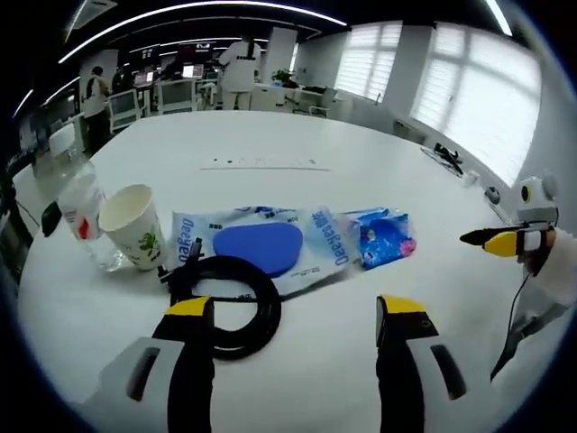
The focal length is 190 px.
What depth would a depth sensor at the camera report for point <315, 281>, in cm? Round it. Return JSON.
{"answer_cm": 20}
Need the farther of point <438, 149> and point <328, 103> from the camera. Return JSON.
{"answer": "point <328, 103>"}
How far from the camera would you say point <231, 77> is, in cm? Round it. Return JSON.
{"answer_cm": 186}
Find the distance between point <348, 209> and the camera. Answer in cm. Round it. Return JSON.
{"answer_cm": 33}
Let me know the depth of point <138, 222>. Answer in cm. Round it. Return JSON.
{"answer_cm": 13}
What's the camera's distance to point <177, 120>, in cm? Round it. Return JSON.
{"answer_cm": 61}
